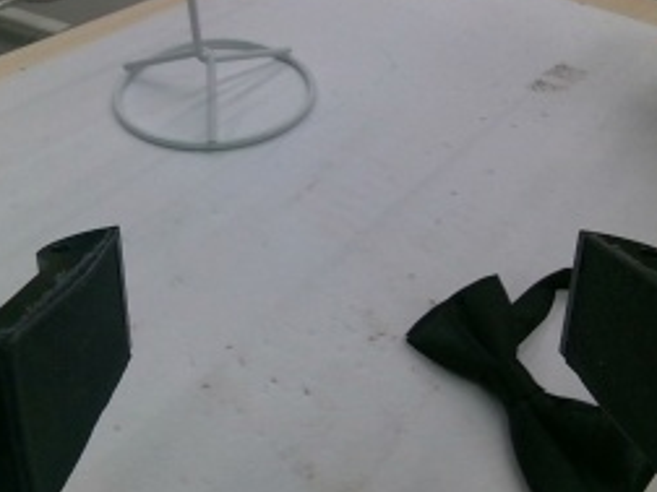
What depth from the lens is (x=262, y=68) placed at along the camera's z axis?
40.8 centimetres

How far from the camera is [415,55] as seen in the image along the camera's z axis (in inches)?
16.98

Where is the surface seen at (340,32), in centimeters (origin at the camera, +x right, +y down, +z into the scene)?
(0.9, -17.2, 45.2)

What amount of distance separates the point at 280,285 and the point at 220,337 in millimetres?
40

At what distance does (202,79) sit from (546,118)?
0.773 ft

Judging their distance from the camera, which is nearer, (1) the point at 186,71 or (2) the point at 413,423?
(2) the point at 413,423

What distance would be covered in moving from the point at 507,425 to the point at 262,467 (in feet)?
0.32

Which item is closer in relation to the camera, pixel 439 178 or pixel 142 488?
pixel 142 488

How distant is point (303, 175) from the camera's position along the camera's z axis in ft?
1.07

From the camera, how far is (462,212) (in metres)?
0.31

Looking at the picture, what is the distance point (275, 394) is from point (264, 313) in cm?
4.1

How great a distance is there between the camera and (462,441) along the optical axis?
0.22m

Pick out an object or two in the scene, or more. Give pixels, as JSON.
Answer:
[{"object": "bow tie", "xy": [520, 386]}]

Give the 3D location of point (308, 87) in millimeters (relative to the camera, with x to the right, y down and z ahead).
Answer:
(-14, -110, 389)

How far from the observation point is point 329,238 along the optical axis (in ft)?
0.96

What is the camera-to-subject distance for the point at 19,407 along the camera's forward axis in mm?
65

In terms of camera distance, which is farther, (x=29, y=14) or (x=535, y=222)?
(x=29, y=14)

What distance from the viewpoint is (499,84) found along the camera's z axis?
1.331ft
